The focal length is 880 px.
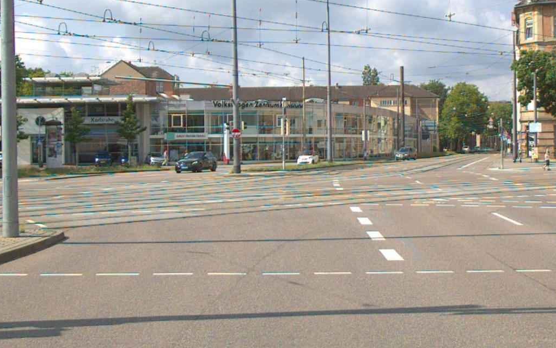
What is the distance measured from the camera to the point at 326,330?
7788 millimetres

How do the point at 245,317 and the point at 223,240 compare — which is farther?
the point at 223,240

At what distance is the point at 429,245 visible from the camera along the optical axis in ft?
49.2

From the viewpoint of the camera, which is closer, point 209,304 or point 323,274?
point 209,304

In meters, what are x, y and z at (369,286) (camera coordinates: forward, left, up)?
(10.47, -1.09, -1.27)

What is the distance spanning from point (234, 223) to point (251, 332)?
11.5 m

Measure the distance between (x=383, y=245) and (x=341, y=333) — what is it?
7549mm

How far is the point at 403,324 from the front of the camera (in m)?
8.11

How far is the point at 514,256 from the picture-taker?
13.5m

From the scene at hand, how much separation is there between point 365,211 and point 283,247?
7489 millimetres

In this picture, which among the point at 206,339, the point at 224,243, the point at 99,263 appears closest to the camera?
the point at 206,339

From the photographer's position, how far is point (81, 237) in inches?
631

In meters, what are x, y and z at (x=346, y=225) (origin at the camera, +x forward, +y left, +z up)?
(18.78, -1.46, -1.04)

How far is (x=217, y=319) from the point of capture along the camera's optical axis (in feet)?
27.1

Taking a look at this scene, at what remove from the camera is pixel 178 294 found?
32.3 feet

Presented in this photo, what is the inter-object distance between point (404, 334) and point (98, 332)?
2.67m

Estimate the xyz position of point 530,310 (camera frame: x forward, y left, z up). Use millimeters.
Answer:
(8843, -2563, -1315)

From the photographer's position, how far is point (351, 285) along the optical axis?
1057 cm

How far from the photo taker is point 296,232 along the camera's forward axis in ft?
57.2

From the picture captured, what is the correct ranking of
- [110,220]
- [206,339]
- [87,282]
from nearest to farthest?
[206,339] → [87,282] → [110,220]

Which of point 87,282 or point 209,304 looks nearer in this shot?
point 209,304

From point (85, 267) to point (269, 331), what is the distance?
16.7 feet

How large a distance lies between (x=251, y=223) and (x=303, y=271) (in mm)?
7225
